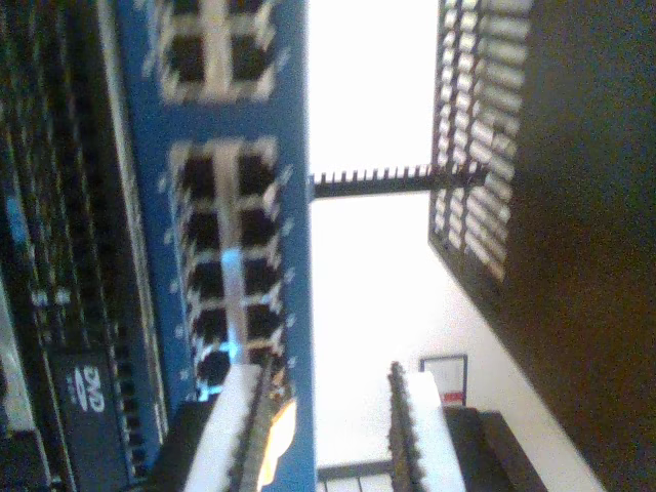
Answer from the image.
depth reading for the point at column 396, row 310:
116.8 inches
deeper object, the point at column 163, row 276 vs the point at column 633, row 294:
the point at column 633, row 294
depth of the point at column 507, row 233:
16.7 inches
distance camera to the point at column 367, row 237:
108.0 inches
